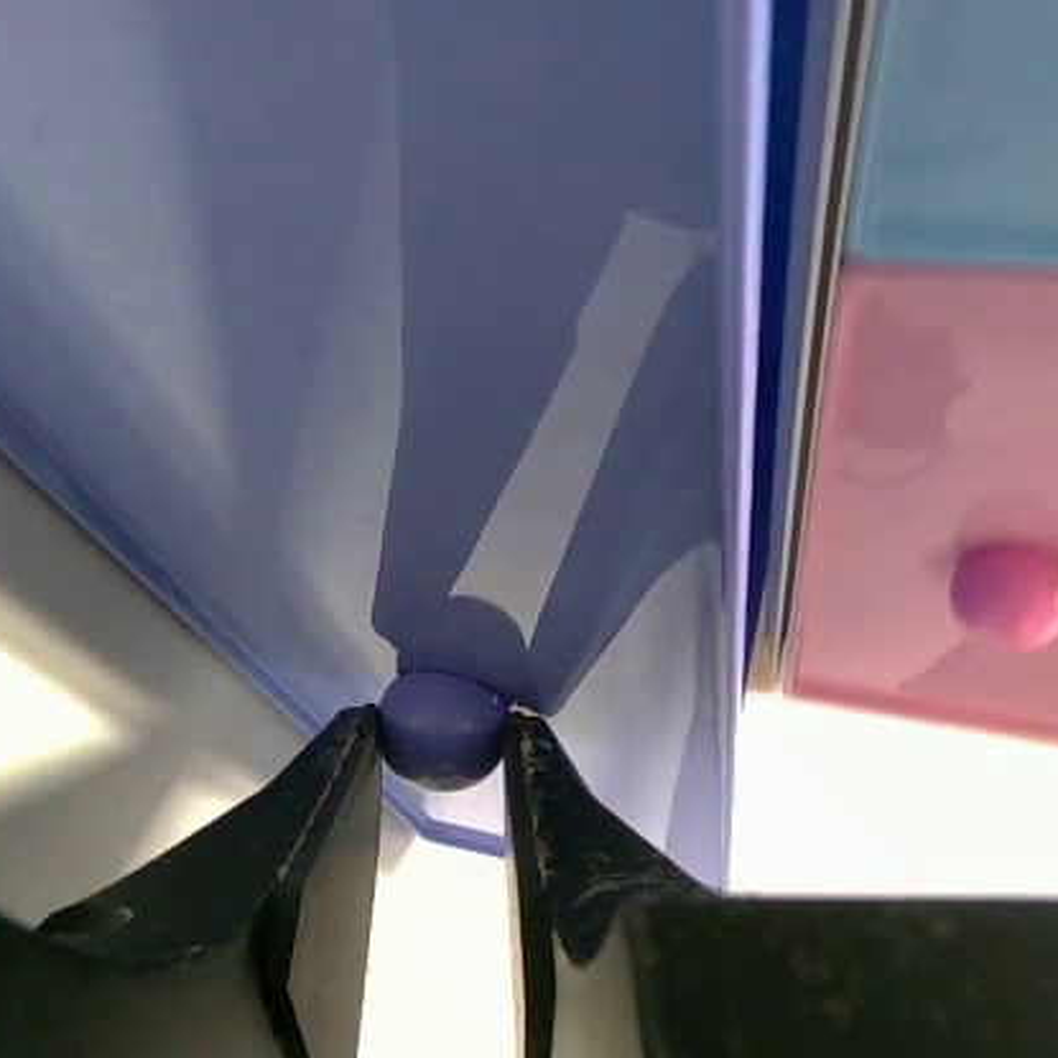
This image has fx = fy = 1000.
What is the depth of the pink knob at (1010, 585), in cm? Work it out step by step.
True size: about 1.9 cm
Edge pixels: (1010, 544), (1010, 648)
Size in pixels = 648 - 544 = 104 px
Distance from the camera = focal length * true size / size in pixels = 1000 * 1.9 / 104 = 18.3 cm
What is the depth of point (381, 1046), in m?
0.253
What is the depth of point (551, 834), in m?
0.095
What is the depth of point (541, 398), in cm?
7.8
